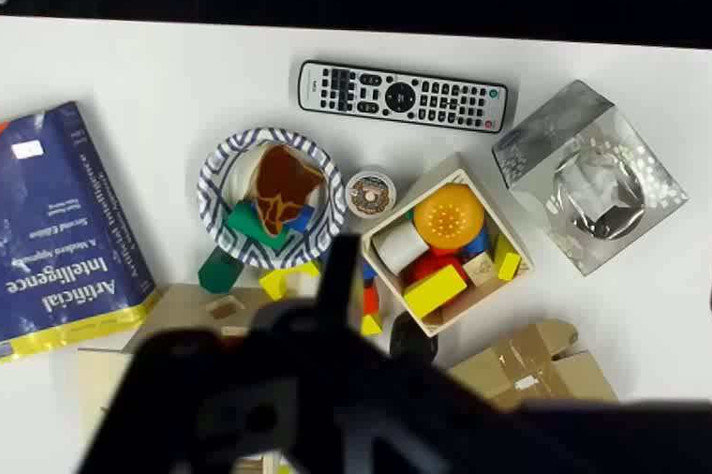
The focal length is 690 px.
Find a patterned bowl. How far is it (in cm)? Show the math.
Position in the image: (306, 245)
Edge pixels: (199, 204), (343, 192)
Apparent span = √((343 - 199)² + (204 - 192)²) = 144 px
Physical span ≈ 14.6 cm
Distance from the camera = focal length × physical span / apparent span = 690 × 14.6 / 144 = 70.0 cm
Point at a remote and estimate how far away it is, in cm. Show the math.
Position in the image: (352, 91)
Edge pixels: (298, 84), (506, 109)
Apparent span = √((506 - 298)² + (109 - 84)²) = 209 px
Physical span ≈ 20.7 cm
Distance from the camera = focal length × physical span / apparent span = 690 × 20.7 / 209 = 68.3 cm
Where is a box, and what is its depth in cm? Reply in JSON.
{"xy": [572, 152], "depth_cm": 58.2}
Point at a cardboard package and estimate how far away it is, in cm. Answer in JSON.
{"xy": [518, 372], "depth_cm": 73.1}
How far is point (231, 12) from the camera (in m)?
1.381
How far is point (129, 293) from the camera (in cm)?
70.3
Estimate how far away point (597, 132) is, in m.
0.579
